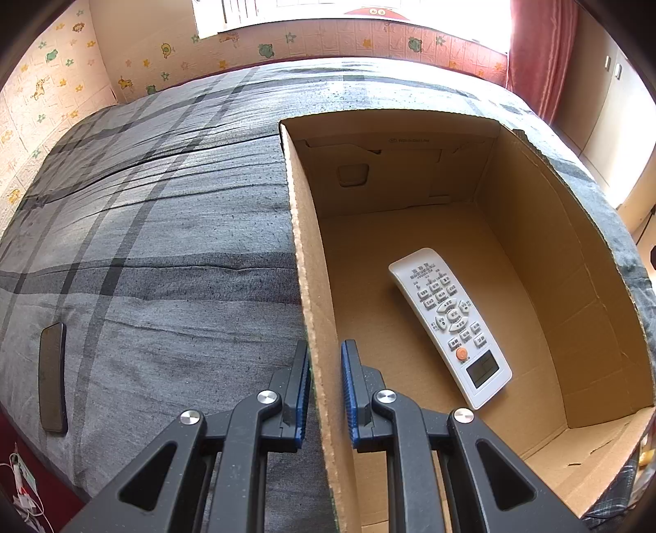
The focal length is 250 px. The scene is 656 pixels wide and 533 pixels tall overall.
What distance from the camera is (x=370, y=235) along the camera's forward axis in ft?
0.775

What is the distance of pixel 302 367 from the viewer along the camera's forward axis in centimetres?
9.4

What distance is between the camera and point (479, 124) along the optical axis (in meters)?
0.170

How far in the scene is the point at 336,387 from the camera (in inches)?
3.58

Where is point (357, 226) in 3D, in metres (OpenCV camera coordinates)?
(0.033, -0.057, 0.244)

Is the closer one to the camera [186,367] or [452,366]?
[452,366]

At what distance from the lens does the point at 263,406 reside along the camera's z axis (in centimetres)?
7.3

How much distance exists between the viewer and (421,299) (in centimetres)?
17.8

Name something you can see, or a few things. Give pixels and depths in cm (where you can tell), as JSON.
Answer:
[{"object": "dark phone", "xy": [52, 377]}, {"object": "cardboard box", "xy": [533, 263], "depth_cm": 18.1}, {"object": "white remote", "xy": [451, 328], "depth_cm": 16.7}]

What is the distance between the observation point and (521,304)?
0.627 feet

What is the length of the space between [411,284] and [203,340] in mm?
174

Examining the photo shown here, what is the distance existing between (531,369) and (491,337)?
6.6cm

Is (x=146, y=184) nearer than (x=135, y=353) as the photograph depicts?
No

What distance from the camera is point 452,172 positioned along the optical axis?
22.1cm

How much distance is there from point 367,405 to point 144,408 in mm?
199

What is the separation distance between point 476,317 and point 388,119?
0.175 meters

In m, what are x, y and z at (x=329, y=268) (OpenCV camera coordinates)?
(0.005, -0.013, 0.220)

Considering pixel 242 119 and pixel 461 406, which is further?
pixel 242 119
